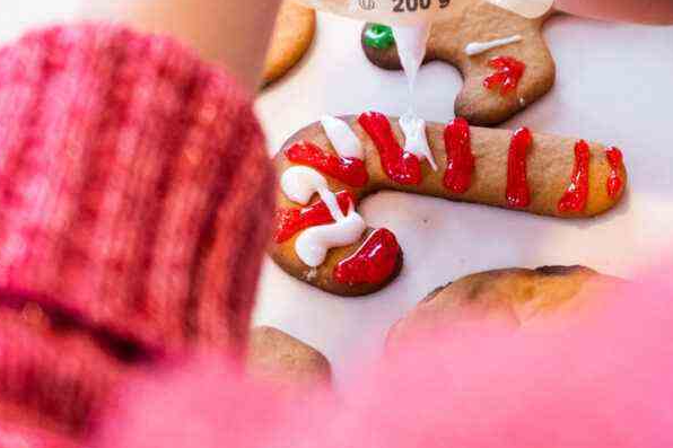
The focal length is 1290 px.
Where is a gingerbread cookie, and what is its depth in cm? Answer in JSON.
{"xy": [419, 170], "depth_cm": 37.3}
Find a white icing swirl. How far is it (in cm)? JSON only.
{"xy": [324, 234], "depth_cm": 36.2}
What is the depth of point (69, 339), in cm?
21.5
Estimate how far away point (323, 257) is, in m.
0.36
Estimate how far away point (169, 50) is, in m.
0.23
